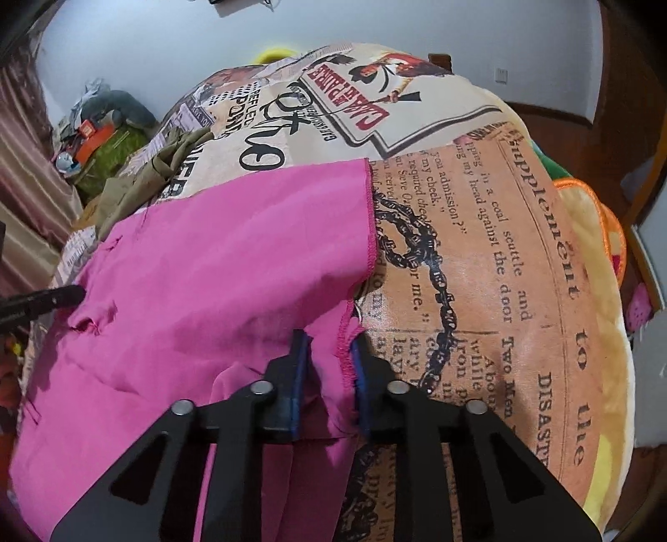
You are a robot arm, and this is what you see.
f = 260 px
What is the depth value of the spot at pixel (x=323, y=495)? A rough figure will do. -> 8 cm from the camera.
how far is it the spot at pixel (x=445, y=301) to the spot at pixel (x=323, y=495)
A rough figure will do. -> 12 cm
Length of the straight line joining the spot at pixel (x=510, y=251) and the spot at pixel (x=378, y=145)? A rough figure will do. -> Looks like 15 cm.
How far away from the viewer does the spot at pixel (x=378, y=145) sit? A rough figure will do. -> Estimated at 21 cm.
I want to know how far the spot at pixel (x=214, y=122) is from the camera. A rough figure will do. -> Approximately 43 cm.
